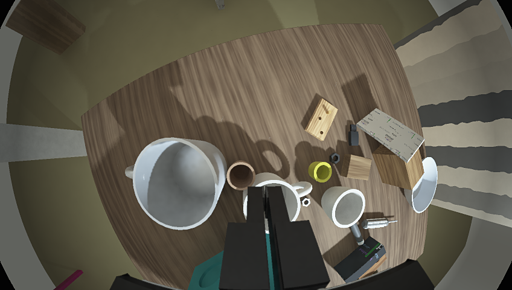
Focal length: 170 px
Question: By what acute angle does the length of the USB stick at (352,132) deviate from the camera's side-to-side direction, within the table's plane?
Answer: 89 deg

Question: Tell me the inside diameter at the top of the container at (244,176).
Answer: 3.0 centimeters

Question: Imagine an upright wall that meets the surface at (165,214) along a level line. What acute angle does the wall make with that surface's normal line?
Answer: 90 deg

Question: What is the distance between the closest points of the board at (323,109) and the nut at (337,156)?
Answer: 2.9 centimeters

